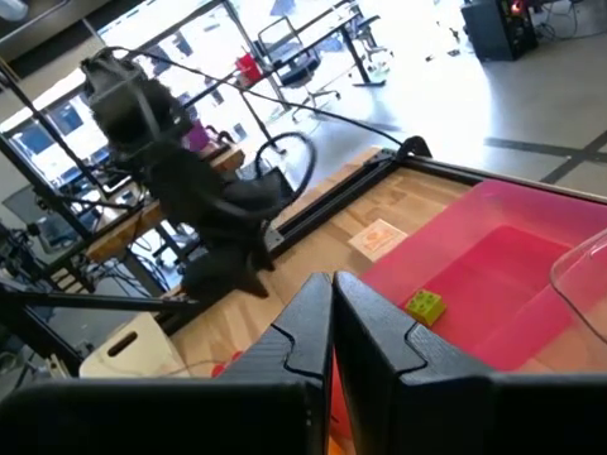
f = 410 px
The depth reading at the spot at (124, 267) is 1.86 metres.
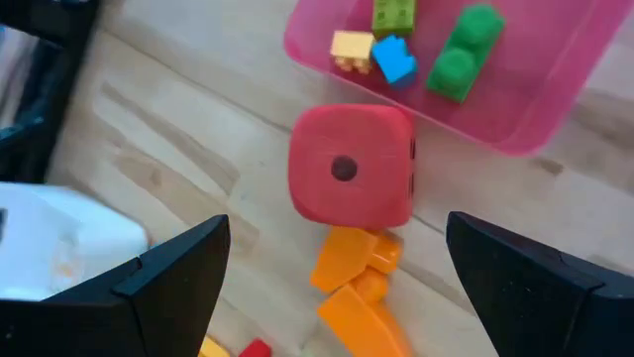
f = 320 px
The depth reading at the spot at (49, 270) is 0.41 metres.
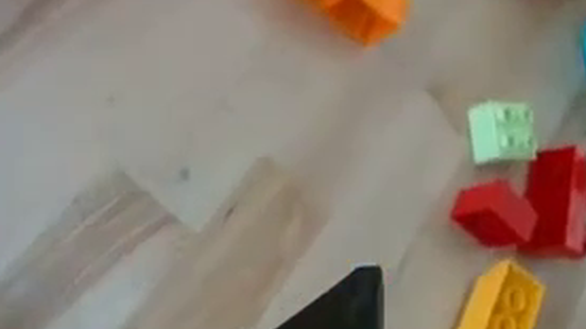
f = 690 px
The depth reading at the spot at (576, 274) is 0.40 metres.
